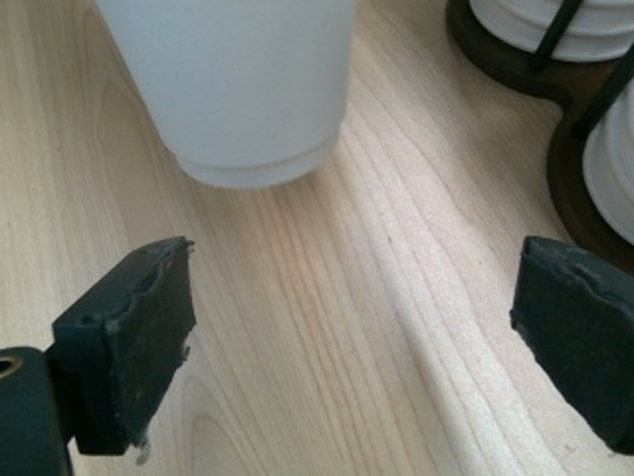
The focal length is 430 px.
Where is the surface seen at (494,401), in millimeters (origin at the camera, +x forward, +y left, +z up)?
(152, -63, -58)

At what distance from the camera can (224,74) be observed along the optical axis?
11.3cm

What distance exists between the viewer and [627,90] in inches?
5.73

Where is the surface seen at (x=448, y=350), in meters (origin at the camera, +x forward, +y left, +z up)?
(0.160, -0.049, -0.042)

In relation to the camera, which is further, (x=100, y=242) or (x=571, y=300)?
(x=100, y=242)

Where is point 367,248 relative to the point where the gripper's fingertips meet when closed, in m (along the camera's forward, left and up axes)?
(0.065, -0.012, 0.002)

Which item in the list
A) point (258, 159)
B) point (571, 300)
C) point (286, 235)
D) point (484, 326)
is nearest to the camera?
point (571, 300)

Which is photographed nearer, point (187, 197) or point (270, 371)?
point (270, 371)

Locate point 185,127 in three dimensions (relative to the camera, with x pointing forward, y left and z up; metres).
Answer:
(0.131, 0.040, 0.034)

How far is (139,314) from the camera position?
71 mm

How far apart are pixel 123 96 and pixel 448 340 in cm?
19.4

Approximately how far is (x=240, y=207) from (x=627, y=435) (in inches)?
6.09

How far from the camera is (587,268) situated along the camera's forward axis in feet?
0.25

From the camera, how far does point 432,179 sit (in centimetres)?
18.6

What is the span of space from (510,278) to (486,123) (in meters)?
0.07

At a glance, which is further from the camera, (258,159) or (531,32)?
(531,32)

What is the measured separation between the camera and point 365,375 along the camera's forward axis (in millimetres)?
160

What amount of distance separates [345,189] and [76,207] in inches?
4.90

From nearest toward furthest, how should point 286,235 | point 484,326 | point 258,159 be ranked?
point 258,159 < point 484,326 < point 286,235

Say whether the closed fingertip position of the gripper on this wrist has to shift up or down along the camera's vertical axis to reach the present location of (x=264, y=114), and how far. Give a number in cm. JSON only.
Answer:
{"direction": "up", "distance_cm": 4.2}

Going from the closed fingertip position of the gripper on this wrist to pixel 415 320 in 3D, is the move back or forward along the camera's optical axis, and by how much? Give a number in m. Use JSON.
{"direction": "forward", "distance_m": 0.053}

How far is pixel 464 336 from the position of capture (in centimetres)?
16.1

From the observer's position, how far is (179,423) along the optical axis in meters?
0.16

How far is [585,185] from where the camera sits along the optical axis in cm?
16.6

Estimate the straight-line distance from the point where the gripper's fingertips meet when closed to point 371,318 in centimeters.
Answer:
6.1

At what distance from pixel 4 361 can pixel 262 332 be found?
0.360 feet

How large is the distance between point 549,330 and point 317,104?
8.9 cm
